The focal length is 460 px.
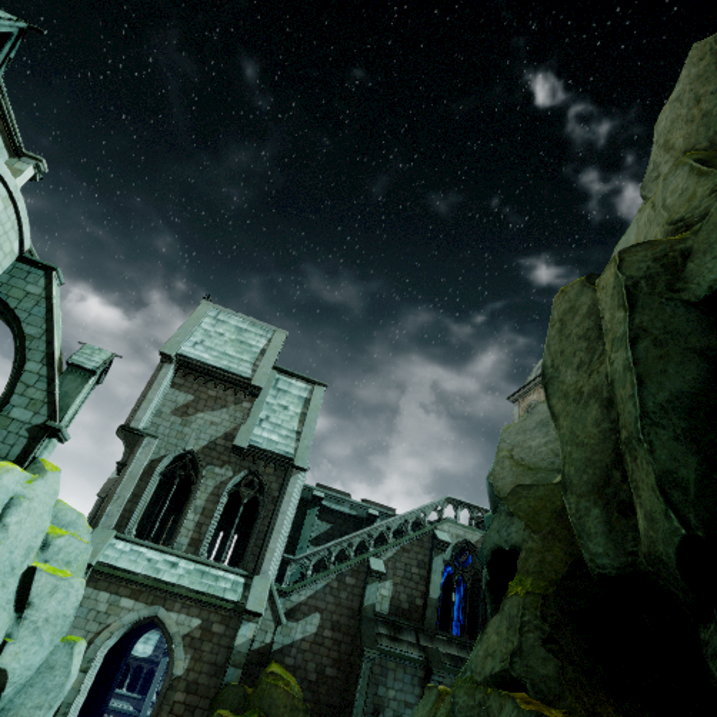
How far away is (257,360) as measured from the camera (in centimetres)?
2580

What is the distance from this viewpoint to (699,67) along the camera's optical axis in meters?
8.92

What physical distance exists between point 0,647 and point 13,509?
369cm

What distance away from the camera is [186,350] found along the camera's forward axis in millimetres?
23986

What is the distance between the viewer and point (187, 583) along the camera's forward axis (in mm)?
18442

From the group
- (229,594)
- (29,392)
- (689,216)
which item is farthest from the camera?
(229,594)

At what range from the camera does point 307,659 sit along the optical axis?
64.8ft

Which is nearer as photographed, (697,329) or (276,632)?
(697,329)

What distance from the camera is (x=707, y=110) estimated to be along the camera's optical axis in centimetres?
831

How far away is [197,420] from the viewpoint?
74.4 ft

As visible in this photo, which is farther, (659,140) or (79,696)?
(79,696)

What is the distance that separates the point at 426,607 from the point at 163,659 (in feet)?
86.4

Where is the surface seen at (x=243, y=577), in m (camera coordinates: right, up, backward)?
(-4.95, -9.44, -19.76)

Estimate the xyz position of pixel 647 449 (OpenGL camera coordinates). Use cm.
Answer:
(342, -107, -543)

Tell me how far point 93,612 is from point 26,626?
14.1ft

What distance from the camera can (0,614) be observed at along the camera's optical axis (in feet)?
42.4

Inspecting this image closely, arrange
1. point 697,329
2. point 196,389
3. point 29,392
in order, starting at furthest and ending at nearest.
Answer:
point 196,389
point 29,392
point 697,329

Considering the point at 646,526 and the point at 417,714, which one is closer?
the point at 646,526

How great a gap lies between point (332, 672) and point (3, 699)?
11.9 metres

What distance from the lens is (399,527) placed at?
26.1 m

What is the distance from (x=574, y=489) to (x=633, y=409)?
5.79 ft

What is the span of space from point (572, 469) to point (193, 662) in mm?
17099

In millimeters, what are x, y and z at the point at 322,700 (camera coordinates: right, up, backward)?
(-1515, -14251, -19179)
